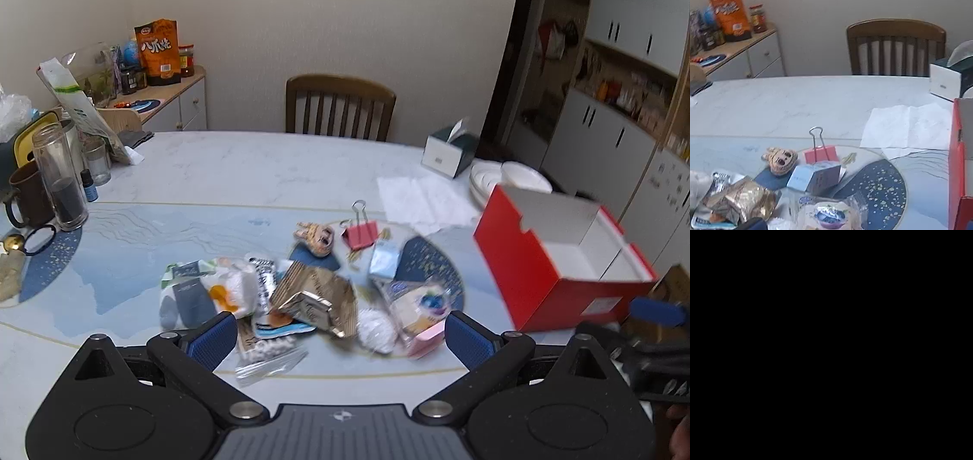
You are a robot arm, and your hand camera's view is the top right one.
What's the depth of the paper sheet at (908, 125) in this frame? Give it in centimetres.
That's 56.5 cm.
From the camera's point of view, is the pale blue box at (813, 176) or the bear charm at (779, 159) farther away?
The farther one is the bear charm.
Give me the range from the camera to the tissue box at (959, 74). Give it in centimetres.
Somewhere near 59.1 cm.
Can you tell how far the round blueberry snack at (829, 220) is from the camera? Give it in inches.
13.2 in from the camera.
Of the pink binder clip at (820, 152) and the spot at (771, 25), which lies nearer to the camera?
It's the pink binder clip at (820, 152).
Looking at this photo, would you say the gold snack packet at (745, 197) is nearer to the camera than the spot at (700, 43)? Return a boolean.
true
